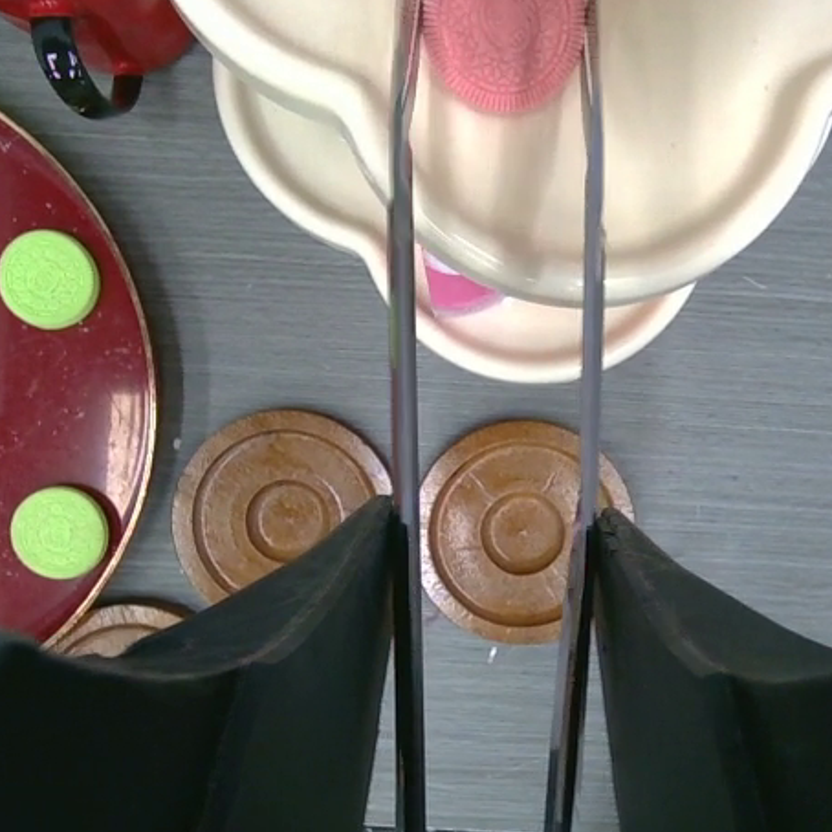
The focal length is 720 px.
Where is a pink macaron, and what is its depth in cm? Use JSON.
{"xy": [504, 50], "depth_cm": 20.0}
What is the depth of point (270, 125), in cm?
32.4
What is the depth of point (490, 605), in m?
0.349
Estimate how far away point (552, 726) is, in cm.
35.8
